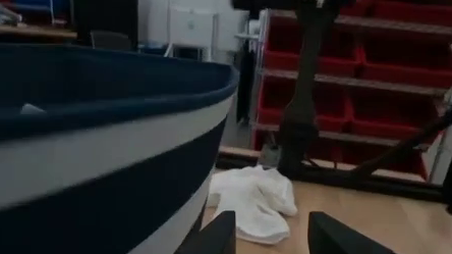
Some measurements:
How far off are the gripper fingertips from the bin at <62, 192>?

From the fingertips, the distance to the bin at <62, 192> comes to 9.1 cm.

